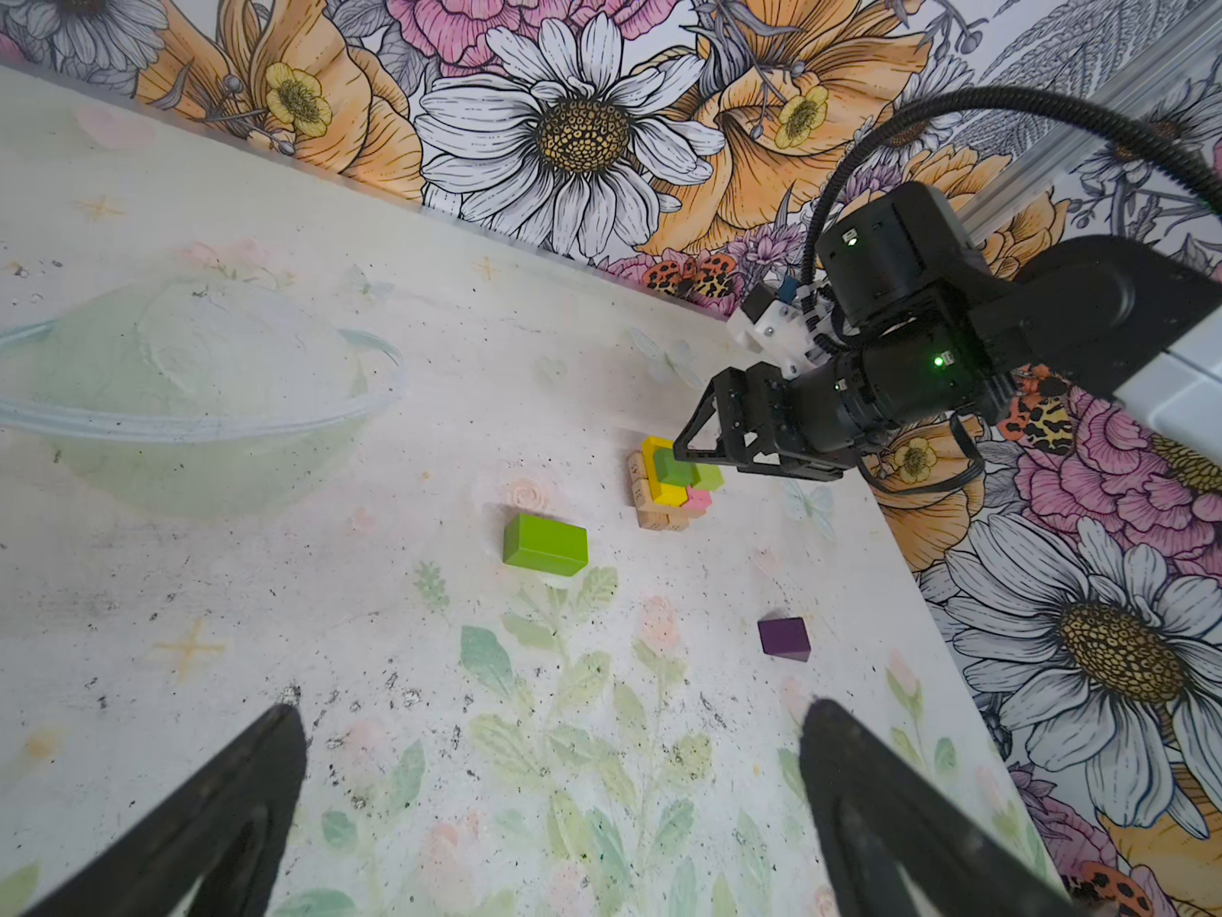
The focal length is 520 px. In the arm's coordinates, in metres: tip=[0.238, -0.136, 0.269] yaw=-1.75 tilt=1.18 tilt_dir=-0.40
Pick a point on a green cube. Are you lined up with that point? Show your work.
Green cube: at (709, 479)
Where the gripper would land if it went straight down: (324, 828)
Gap right in the image ≈ 0.269 m
Gap up in the image ≈ 0.253 m
Image right, in the arm's axes = (cos(yaw), sin(yaw)) = (cos(-1.75), sin(-1.75)) = (-0.178, -0.984)
Image up, in the arm's axes = (-sin(yaw), cos(yaw)) = (0.984, -0.178)
Move = gap right × image right + gap up × image up = 0.269 × (-0.178, -0.984) + 0.253 × (0.984, -0.178) = (0.201, -0.310) m
New position = tip + move = (0.238, -0.136) + (0.201, -0.310) = (0.439, -0.446) m
Distance to move = √(0.201² + (-0.310)²) = 0.369 m
Lined up (within 0.02 m)? 0.369 ≥ 0.02, so no
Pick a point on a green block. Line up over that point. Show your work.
Green block: at (541, 545)
Where the gripper would land if it went straight down: (324, 828)
Gap right in the image ≈ 0.109 m
Gap up in the image ≈ 0.164 m
Image right, in the arm's axes = (cos(yaw), sin(yaw)) = (cos(-1.75), sin(-1.75)) = (-0.178, -0.984)
Image up, in the arm's axes = (-sin(yaw), cos(yaw)) = (0.984, -0.178)
Move = gap right × image right + gap up × image up = 0.109 × (-0.178, -0.984) + 0.164 × (0.984, -0.178) = (0.142, -0.136) m
New position = tip + move = (0.238, -0.136) + (0.142, -0.136) = (0.380, -0.272) m
Distance to move = √(0.142² + (-0.136)²) = 0.197 m
Lined up already (within 0.02 m)? 0.197 ≥ 0.02, so no
